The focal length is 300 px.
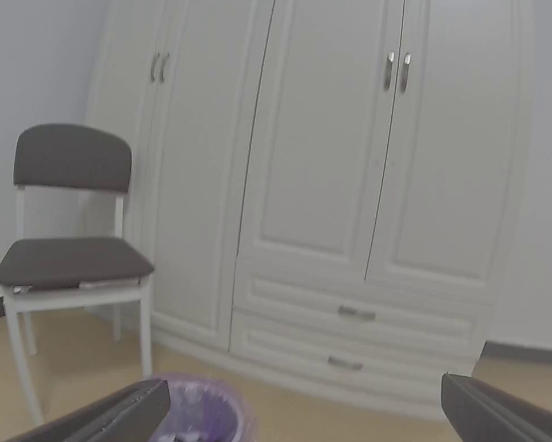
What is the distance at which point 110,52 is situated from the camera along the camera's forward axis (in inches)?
41.74

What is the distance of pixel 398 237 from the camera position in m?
0.776

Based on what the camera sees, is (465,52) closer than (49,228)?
Yes

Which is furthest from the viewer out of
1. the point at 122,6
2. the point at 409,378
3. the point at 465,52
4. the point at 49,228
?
the point at 49,228

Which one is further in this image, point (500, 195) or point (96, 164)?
point (96, 164)

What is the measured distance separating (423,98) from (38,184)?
1169 millimetres

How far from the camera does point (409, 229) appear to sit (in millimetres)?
765

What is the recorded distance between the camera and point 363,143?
78.6 cm

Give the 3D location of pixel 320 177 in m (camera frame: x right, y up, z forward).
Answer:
(0.124, 0.125, 0.834)

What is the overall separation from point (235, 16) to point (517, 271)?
157.8 cm

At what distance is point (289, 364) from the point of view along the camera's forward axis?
36.22 inches

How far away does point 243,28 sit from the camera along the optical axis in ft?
2.844

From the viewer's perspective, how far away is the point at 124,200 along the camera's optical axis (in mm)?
1075

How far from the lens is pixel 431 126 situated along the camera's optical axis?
721mm

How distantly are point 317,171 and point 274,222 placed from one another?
197mm

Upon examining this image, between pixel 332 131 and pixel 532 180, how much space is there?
40.99 inches

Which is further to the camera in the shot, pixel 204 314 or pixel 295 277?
pixel 204 314

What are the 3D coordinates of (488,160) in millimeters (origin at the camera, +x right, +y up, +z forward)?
(568, 170, 677)

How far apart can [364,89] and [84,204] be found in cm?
117.4

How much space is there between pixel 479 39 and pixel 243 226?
89.0 centimetres

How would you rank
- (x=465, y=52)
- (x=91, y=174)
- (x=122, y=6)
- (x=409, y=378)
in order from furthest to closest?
(x=122, y=6) → (x=91, y=174) → (x=409, y=378) → (x=465, y=52)

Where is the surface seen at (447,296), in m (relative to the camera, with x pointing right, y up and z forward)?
(0.479, -0.208, 0.736)

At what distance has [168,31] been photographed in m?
0.959
